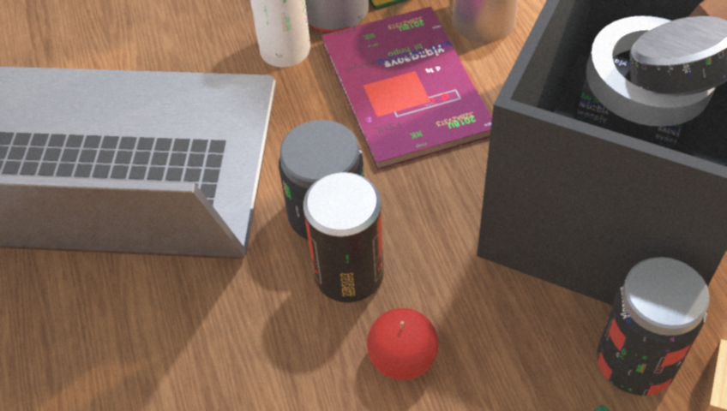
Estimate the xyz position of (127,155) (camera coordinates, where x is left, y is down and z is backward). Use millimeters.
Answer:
(244, -52, -980)

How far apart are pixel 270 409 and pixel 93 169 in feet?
1.067

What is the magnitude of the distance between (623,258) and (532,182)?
0.107 m

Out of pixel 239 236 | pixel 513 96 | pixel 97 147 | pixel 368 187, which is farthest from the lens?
pixel 97 147

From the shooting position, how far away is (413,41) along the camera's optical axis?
1.057m

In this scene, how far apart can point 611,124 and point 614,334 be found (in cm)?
25.8

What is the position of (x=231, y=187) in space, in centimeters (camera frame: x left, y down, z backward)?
(13.2, -1.8, -95.2)

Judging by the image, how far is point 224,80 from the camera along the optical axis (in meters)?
1.037

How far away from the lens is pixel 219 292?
0.897 metres

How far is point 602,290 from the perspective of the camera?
33.91 inches

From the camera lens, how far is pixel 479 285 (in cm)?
89.0

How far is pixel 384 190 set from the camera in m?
0.958

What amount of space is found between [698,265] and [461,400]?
22.9 cm

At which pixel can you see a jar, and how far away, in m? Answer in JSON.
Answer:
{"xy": [652, 325], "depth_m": 0.725}

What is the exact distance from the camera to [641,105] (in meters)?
0.798

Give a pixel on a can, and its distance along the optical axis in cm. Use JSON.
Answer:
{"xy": [681, 56], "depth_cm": 75.9}

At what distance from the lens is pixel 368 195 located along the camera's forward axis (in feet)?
2.640

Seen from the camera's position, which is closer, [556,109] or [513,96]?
[513,96]

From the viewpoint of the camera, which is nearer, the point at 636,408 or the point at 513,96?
the point at 513,96
